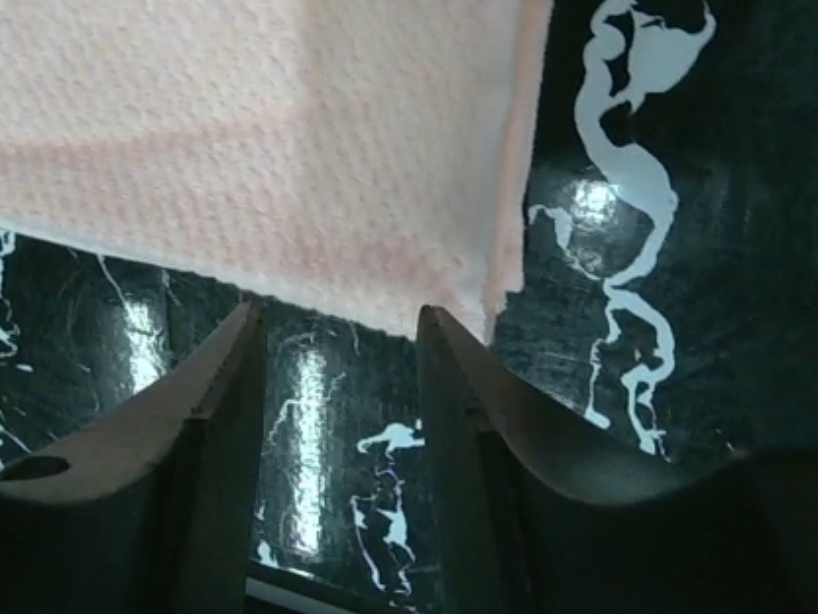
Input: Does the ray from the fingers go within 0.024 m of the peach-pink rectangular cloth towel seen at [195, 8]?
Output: No
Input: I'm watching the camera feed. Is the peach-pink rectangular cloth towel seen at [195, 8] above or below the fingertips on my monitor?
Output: Above
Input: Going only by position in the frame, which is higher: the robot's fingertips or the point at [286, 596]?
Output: The robot's fingertips
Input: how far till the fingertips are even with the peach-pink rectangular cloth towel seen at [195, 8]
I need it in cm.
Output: 6.0 cm
